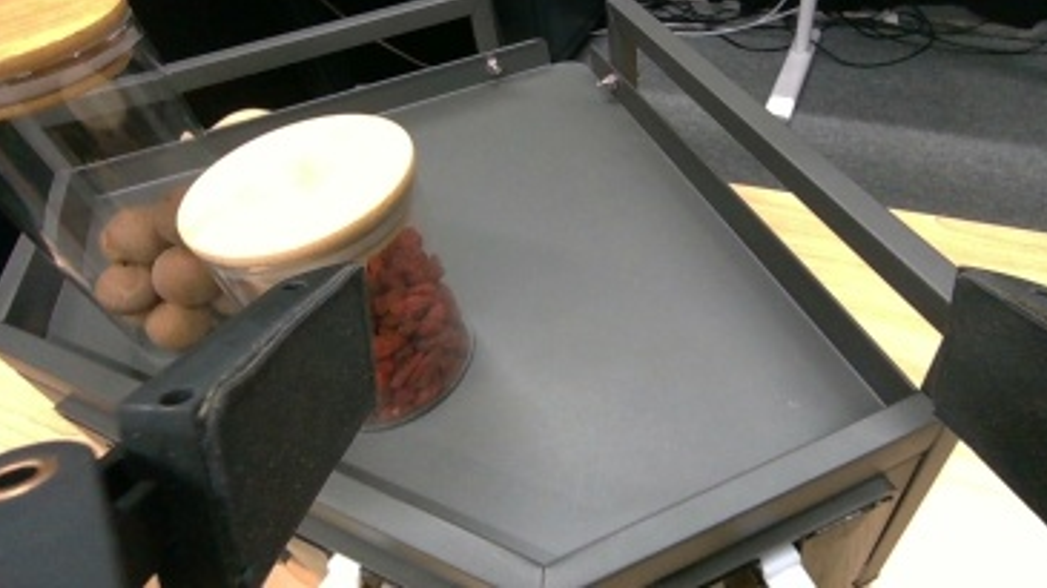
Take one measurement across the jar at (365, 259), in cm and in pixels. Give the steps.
Physical size ≈ 10.3 cm
Opposite edges: (250, 144), (469, 363)
Size in the image = √((469 − 250)² + (363 − 144)²) = 310 px
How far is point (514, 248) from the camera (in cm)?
27.5
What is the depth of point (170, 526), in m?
0.061
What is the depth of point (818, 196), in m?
0.204
